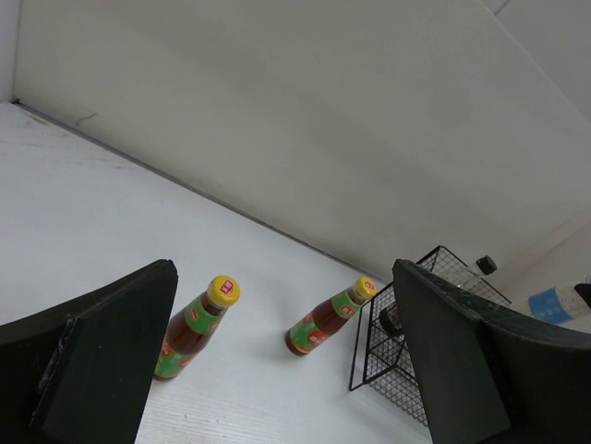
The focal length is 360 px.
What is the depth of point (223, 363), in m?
0.527
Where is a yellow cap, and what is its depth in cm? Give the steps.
Location: (224, 289)
Opposite edges: (212, 280), (235, 302)
Size in pixels = √((235 − 212)² + (302 − 280)²) = 32 px
Actual size ≈ 3.3 cm
Depth = focal length × actual size / size in pixels = 360 × 3.3 / 32 = 37.1 cm
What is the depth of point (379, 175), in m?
0.764
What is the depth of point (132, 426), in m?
0.111
